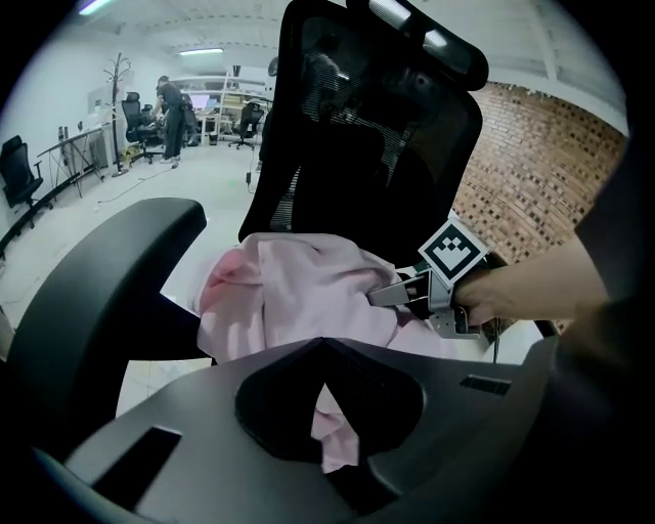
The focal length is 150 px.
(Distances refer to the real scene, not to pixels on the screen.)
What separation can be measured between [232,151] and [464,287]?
4032 millimetres

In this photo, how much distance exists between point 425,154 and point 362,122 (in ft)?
0.521

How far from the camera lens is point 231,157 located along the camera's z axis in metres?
2.390

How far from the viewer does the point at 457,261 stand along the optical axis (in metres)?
0.149

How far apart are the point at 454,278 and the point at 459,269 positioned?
12mm

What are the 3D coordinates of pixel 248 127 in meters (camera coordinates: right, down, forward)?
(-1.735, -2.978, 2.651)

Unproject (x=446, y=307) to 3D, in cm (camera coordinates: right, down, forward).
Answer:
(15.1, 6.1, 15.8)

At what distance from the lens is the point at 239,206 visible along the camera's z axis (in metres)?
1.366

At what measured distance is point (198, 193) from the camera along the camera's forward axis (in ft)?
4.241

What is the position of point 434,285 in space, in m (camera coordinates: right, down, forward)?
(0.137, 0.033, 0.169)

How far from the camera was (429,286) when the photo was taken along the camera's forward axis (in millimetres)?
173

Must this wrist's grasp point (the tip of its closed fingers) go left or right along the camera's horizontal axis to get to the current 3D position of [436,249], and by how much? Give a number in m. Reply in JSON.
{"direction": "right", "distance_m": 0.132}

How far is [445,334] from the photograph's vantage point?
165mm

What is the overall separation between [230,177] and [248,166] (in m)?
0.647

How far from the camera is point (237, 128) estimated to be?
2.675m

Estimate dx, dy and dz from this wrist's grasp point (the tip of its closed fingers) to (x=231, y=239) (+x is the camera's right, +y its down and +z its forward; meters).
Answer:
(-0.705, -0.194, 0.942)

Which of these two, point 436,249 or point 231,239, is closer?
point 436,249

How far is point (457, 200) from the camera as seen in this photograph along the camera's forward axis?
1.395 metres

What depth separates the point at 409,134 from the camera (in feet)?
0.783

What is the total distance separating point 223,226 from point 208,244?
0.232 metres

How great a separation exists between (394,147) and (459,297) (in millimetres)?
289
